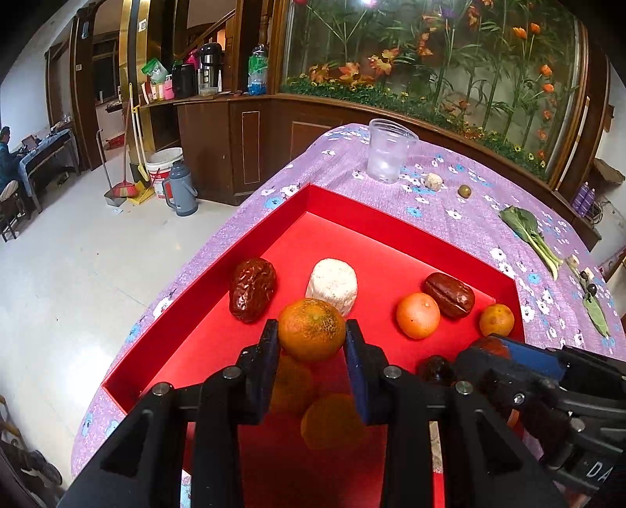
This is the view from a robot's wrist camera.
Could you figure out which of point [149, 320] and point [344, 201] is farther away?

point [344, 201]

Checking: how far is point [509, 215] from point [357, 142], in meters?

0.336 metres

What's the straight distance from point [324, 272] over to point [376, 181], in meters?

0.239 metres

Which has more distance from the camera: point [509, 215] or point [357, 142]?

point [357, 142]

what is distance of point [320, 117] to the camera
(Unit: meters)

1.131 metres

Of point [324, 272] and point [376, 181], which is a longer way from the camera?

point [376, 181]

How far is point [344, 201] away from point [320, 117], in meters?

1.166 metres

